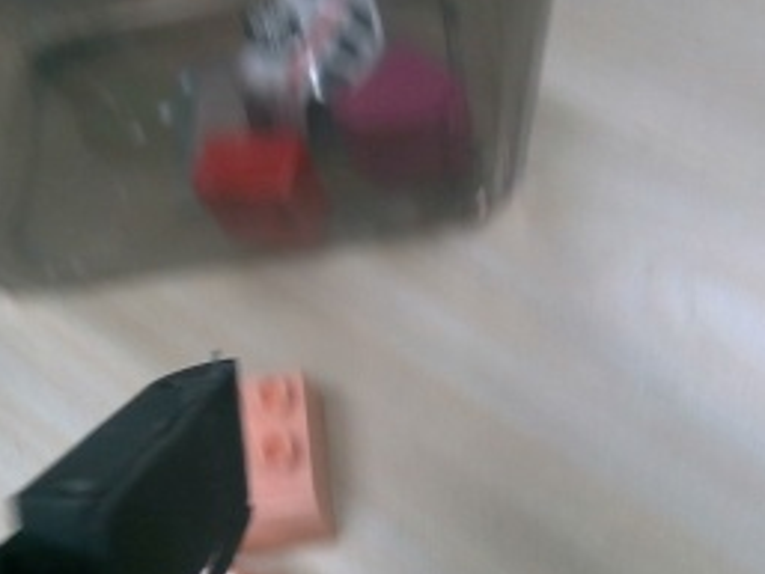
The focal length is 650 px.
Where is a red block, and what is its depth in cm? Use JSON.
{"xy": [260, 185], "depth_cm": 18.8}
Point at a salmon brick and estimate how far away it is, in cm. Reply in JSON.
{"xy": [290, 456], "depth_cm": 17.4}
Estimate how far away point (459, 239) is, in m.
0.22
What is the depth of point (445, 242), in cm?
21.9
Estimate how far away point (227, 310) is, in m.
0.22
